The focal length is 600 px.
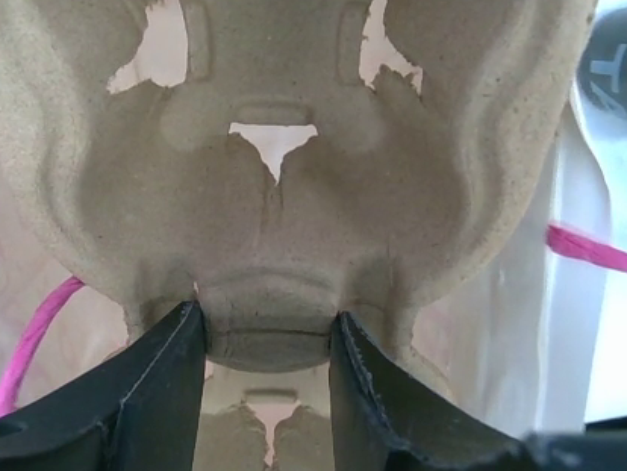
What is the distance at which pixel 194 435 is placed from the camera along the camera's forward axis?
0.415 ft

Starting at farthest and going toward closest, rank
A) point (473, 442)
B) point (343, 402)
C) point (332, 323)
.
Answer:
point (332, 323) > point (343, 402) > point (473, 442)

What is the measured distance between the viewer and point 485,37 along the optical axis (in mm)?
112

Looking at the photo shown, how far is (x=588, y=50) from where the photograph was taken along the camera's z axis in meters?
0.39

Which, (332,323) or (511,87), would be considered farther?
(332,323)

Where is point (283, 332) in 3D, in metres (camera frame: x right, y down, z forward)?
(-0.007, 0.024, 0.144)

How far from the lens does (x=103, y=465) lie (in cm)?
6.6

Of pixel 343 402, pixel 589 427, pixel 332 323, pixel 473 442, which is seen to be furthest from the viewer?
pixel 589 427

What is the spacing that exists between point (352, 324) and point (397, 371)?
2.8cm

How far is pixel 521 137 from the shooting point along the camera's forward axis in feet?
0.38

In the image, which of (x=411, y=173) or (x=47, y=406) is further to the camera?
(x=411, y=173)

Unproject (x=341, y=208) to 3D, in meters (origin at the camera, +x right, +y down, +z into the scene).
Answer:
(0.007, -0.007, 0.147)

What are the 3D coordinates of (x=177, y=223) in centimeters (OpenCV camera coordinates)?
(-3.2, -0.3, 14.1)

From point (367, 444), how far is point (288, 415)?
0.10m

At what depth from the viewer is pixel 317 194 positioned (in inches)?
5.86

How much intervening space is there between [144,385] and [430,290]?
7.3 cm

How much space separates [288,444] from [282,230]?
0.07 metres

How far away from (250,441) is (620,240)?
0.38 m

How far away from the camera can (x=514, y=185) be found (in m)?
0.12

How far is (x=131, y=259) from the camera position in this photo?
5.23 inches

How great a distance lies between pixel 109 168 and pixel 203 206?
25mm

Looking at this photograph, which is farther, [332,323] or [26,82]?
[332,323]

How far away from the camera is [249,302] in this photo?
0.457 ft
